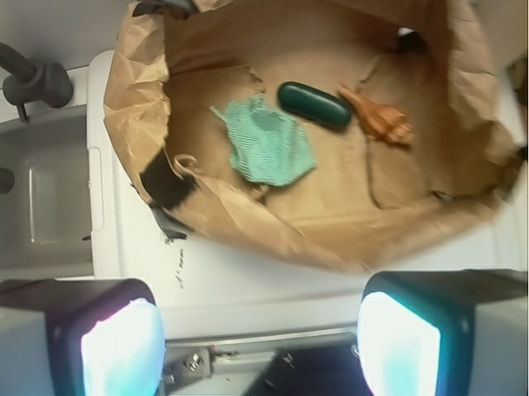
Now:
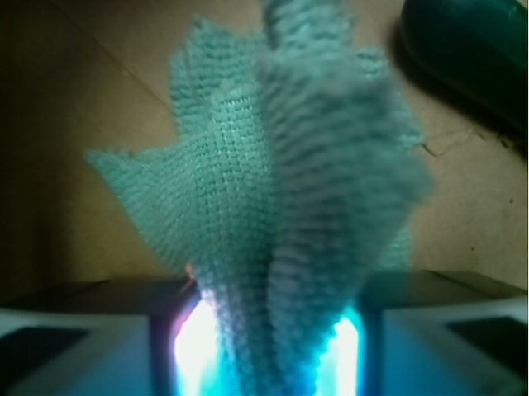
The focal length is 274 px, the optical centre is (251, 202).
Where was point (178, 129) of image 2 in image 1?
[219, 126]
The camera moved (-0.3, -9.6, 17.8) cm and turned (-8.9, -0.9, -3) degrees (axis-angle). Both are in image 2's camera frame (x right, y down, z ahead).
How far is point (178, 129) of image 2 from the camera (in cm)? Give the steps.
Same point in image 1: (219, 126)
Lens distortion: small
Corrected for the turn = (219, 126) rotated by (8.9, 0.9, 3) degrees = (227, 76)
Parallax in y = 76 − 129 = -53 px
Pixels from centre = 76 − 202 = -126 px
Depth = (focal length × move down − pixels from centre × move ahead) / parallax = (274 × (-9.6) − (-126) × 17.8) / (-53) = (-2630.4 − (-2242.8)) / (-53) = -387.6 / (-53) = 7.3 cm
